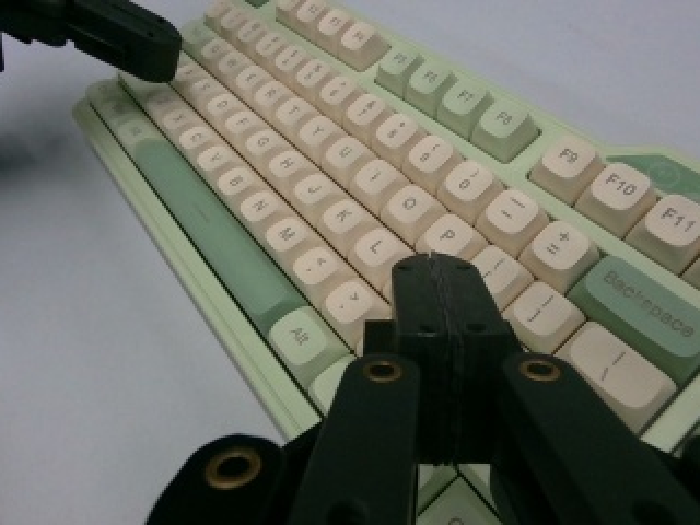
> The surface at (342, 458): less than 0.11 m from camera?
yes
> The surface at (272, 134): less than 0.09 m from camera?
no
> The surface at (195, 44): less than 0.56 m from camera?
yes
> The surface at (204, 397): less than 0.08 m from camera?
no
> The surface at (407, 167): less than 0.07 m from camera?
no
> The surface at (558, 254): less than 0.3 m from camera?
yes
